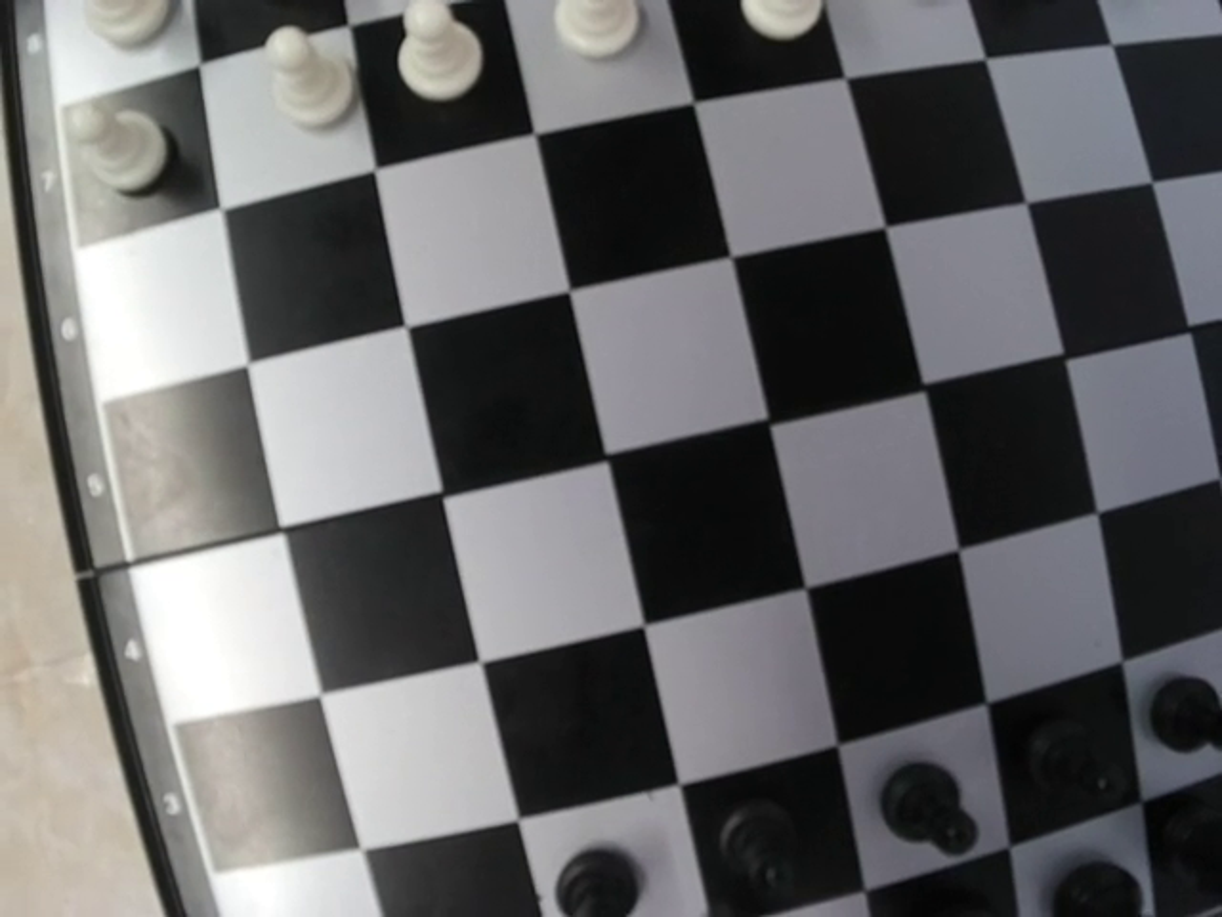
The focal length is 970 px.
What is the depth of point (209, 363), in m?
0.180
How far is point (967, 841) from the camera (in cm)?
16.0
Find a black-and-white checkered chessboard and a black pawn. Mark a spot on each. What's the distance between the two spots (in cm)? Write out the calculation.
Black-and-white checkered chessboard: at (655, 438), depth ≈ 18.2 cm
Black pawn: at (923, 810), depth ≈ 17.5 cm
Gap in the image plane ≈ 8.7 cm
Depth gap = 18.2 − 17.5 = 0.7 cm
Straight-line distance = √(gap in the image plane² + depth gap²) = √(8.7² + 0.7²) = 8.7 cm
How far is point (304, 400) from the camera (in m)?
0.180
